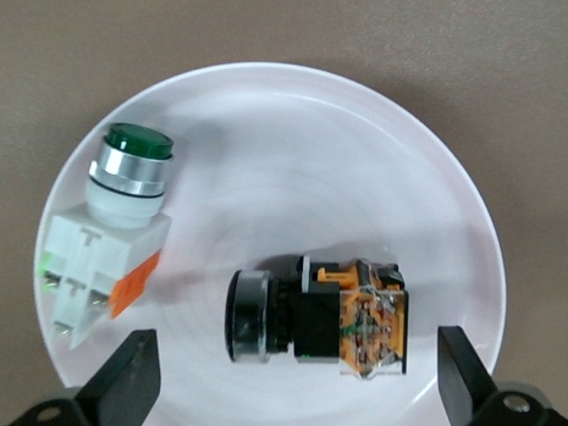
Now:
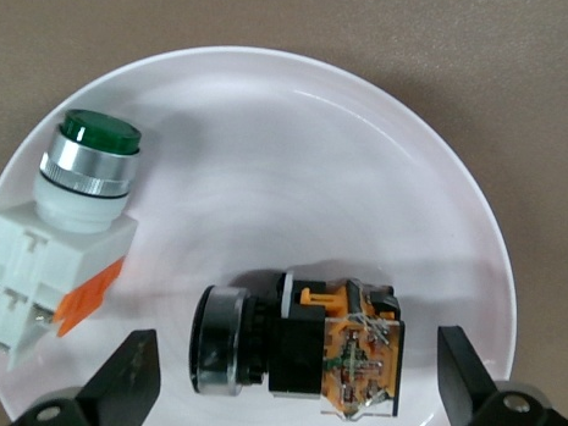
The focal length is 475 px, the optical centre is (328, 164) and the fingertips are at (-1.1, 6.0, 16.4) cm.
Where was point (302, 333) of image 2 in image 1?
[321, 306]
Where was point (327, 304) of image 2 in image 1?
[341, 280]
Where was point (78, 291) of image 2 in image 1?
[127, 278]
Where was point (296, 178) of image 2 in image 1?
[308, 174]
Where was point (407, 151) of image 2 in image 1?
[404, 146]
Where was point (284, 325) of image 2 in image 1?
[304, 299]
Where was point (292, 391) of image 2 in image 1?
[314, 356]
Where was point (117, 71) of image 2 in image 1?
[151, 89]
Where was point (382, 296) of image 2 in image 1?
[389, 271]
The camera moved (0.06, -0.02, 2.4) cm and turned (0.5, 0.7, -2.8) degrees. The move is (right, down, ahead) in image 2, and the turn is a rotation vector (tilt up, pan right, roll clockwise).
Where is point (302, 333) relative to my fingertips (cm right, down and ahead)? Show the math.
In image 1: (321, 306)
Lens distortion: small
With the camera's turn undone = (321, 306) rotated by (-0.5, -0.7, 2.8) degrees = (308, 310)
Disparity in y = 310 - 333 = -23 px
Pixels from centre = 310 - 164 = 146 px
Depth = (focal length · move down - pixels from centre · move ahead) / disparity = (475 · (-0.02) - 146 · 2.4) / (-23) = (-9.5 - 350.4) / (-23) = -359.9 / (-23) = 15.6 cm
Right of the camera = (x - centre x) · depth / focal length = (302 - 328) · 15.6 / 475 = -0.9 cm
Down from the camera = (y - centre y) · depth / focal length = (333 - 164) · 15.6 / 475 = 5.6 cm
From the fingertips = (right, down, depth) - fingertips = (-0.9, 5.6, 15.6) - (-1.1, 6.0, 16.4) = (0.2, -0.4, -0.8) cm
Between the fingers? yes
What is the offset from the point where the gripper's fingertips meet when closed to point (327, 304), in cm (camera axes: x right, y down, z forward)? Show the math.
In image 1: (341, 280)
Lens distortion: small
With the camera's turn undone = (341, 280) rotated by (-0.5, -0.7, 2.8) degrees = (329, 285)
Disparity in y = 285 - 304 = -19 px
Pixels from centre = 285 - 164 = 121 px
Depth = (focal length · move down - pixels from centre · move ahead) / disparity = (475 · (-0.02) - 121 · 2.4) / (-19) = (-9.5 - 290.4) / (-19) = -299.9 / (-19) = 15.8 cm
Right of the camera = (x - centre x) · depth / focal length = (327 - 328) · 15.8 / 475 = 0.0 cm
Down from the camera = (y - centre y) · depth / focal length = (304 - 164) · 15.8 / 475 = 4.7 cm
From the fingertips = (right, down, depth) - fingertips = (0.0, 4.7, 15.8) - (-1.1, 6.0, 16.4) = (1.1, -1.3, -0.6) cm
Between the fingers? maybe
